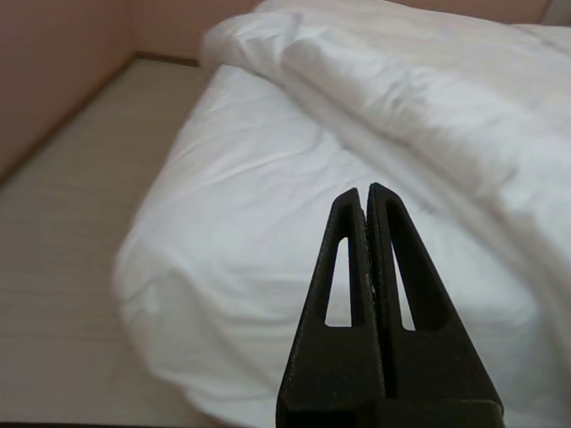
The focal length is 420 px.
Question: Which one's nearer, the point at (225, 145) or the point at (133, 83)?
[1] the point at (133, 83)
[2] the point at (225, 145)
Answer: [2]

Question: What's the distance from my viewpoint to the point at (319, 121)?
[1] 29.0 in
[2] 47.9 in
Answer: [1]

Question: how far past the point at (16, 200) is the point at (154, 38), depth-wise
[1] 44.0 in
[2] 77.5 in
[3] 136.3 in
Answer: [1]

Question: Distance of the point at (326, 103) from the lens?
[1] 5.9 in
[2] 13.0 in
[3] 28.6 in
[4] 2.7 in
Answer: [3]

